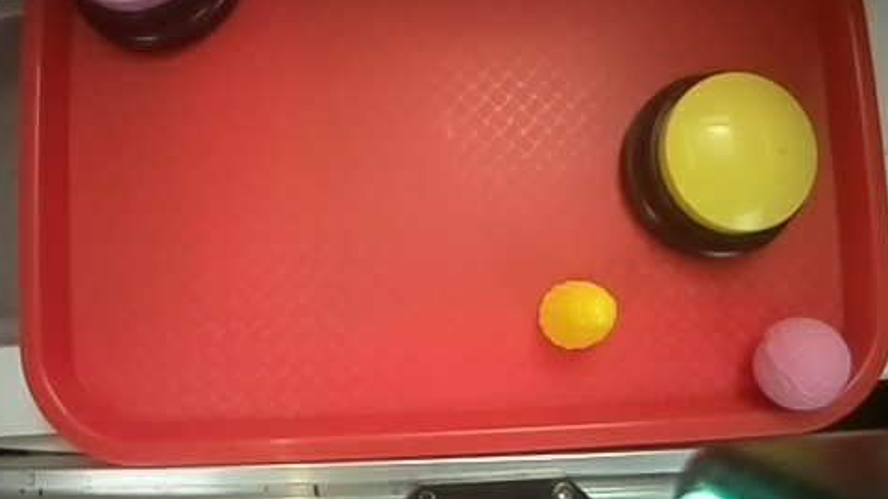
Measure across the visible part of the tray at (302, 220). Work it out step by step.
Physical size: about 42.0 cm
Endpoints: (20, 174), (878, 151)
Size in the image = sqrt((878 - 20)^2 + (174 - 151)^2) = 858 px
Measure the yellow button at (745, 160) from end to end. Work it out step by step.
Physical size: about 7.1 cm
Endpoints: (681, 97), (794, 209)
Size in the image = sqrt((794 - 681)^2 + (209 - 97)^2) = 159 px
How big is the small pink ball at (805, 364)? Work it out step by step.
Physical size: about 4.3 cm
Endpoints: (753, 364), (850, 364)
Size in the image = 850 - 753 = 97 px
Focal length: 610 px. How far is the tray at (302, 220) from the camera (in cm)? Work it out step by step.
Depth = focal length * physical size / size in the image = 610 * 42.0 / 858 = 29.9 cm
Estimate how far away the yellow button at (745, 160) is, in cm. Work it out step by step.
Depth = focal length * physical size / size in the image = 610 * 7.1 / 159 = 27.2 cm
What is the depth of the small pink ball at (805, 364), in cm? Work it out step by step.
Depth = focal length * physical size / size in the image = 610 * 4.3 / 97 = 27.0 cm
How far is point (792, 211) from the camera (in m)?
0.266
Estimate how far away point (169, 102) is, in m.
0.297
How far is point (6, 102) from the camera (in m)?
0.295
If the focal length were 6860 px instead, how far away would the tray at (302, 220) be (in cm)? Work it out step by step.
Depth = focal length * physical size / size in the image = 6860 * 42.0 / 858 = 335.8 cm
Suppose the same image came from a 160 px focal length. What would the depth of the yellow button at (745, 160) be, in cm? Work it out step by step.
Depth = focal length * physical size / size in the image = 160 * 7.1 / 159 = 7.1 cm
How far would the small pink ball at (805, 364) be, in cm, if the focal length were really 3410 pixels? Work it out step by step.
Depth = focal length * physical size / size in the image = 3410 * 4.3 / 97 = 151.2 cm
